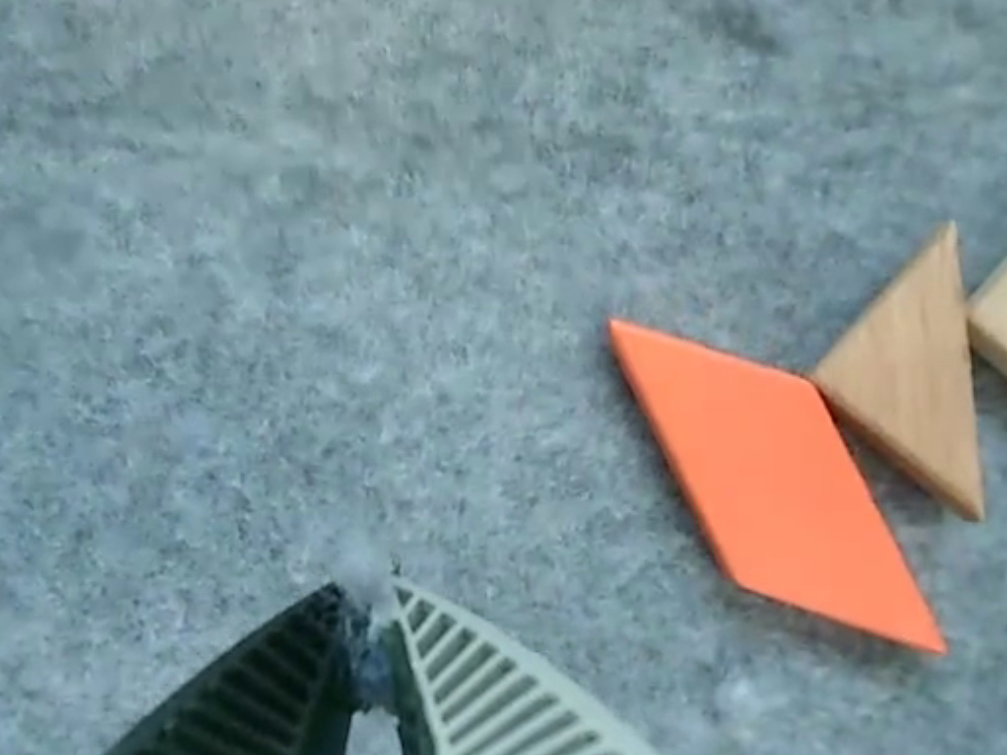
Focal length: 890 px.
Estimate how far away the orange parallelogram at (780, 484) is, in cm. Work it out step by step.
Actual size: about 2.6 cm
Edges: (702, 525), (845, 451)
Apparent size = sqrt((845 - 702)^2 + (525 - 451)^2) = 161 px
Depth = focal length * actual size / apparent size = 890 * 2.6 / 161 = 14.4 cm
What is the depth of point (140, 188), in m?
0.173
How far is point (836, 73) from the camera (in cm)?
15.3
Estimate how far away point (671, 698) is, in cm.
15.6
